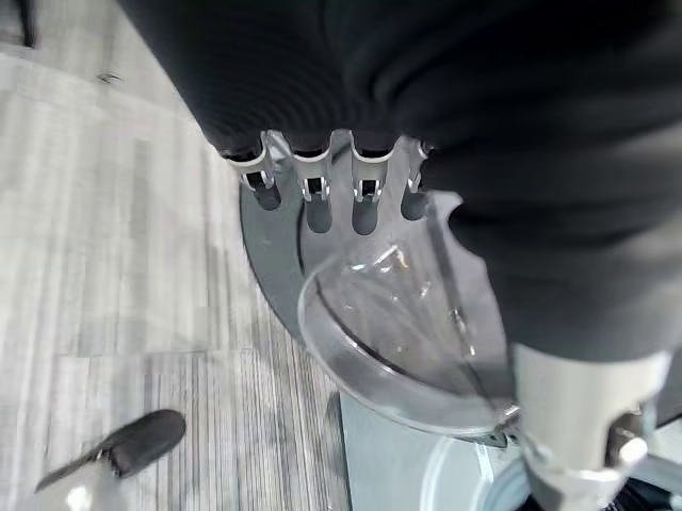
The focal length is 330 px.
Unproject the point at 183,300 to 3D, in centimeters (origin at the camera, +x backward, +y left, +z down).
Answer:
(-59.9, 29.4, 4.6)

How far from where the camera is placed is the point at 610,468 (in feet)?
0.27

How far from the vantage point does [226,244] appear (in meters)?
0.68

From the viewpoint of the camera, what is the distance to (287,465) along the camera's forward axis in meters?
0.63

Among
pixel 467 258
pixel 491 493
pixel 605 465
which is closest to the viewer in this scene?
pixel 605 465

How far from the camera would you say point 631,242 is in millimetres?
58

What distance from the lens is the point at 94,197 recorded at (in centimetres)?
57.1

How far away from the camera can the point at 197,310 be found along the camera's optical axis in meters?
0.61

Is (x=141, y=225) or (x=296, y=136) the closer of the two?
(x=296, y=136)

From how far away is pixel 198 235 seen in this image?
0.65 m

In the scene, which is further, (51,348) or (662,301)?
(51,348)

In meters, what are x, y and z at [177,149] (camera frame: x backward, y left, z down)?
(-0.690, 0.351, -0.259)

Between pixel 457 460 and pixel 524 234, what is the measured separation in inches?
19.96

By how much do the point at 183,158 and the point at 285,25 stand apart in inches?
28.99

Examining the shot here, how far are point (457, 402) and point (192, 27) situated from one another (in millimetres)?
236

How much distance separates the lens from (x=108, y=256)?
21.82 inches

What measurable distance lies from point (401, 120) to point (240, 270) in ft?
2.13

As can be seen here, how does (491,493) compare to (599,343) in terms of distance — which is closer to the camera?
(599,343)

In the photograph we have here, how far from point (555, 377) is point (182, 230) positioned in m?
0.68

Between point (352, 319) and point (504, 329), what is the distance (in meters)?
0.10

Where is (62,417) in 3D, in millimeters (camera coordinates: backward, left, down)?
(-458, 393, 197)

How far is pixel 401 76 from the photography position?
6.2 cm

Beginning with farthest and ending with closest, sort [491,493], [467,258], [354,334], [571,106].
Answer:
[491,493], [467,258], [354,334], [571,106]
